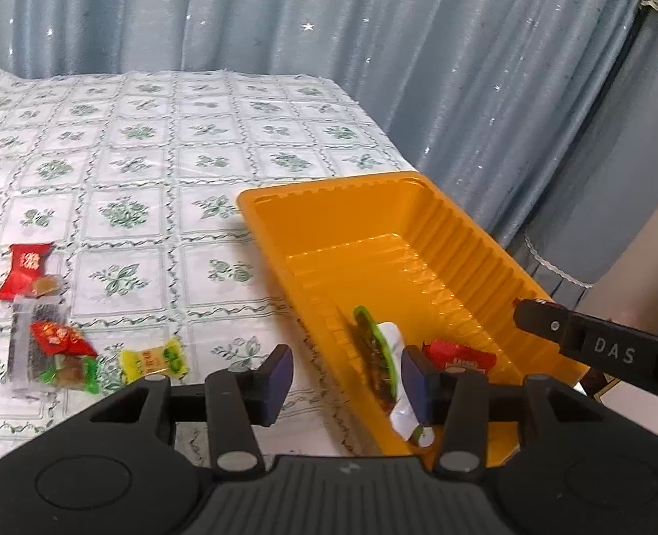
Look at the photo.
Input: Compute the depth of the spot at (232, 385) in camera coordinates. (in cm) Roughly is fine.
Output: 9 centimetres
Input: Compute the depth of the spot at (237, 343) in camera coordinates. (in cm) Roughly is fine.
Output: 28 centimetres
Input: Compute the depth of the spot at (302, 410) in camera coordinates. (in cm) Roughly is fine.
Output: 26 centimetres
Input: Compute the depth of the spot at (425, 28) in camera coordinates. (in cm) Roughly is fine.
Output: 80 centimetres
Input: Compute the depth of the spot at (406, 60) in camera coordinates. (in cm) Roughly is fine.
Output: 87 centimetres
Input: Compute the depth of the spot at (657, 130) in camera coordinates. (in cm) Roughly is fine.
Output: 76 centimetres
